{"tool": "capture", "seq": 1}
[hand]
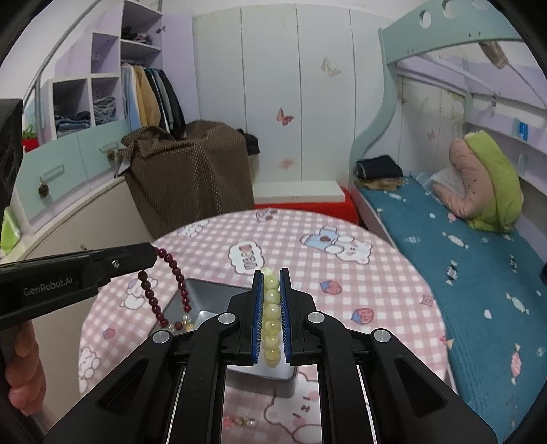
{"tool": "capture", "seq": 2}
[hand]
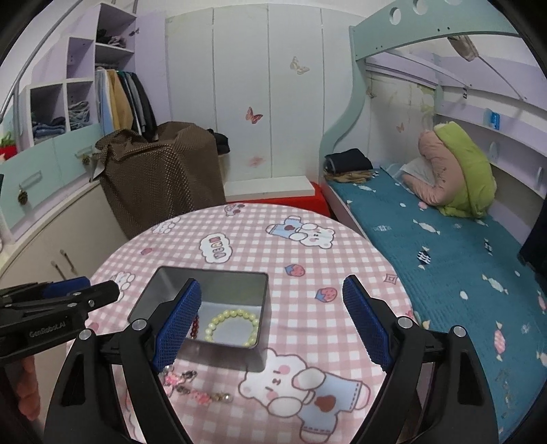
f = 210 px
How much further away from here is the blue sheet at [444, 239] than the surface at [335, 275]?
0.47m.
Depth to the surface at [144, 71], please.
1.04m.
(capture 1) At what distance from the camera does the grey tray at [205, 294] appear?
0.24m.
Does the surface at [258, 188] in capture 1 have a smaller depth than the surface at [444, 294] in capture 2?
Nope.
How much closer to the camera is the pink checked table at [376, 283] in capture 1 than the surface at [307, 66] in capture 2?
0.91m.
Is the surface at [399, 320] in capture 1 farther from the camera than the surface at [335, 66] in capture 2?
Nope.
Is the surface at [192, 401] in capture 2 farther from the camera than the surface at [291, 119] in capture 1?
Nope.
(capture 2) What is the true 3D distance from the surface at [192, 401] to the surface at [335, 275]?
0.27m.
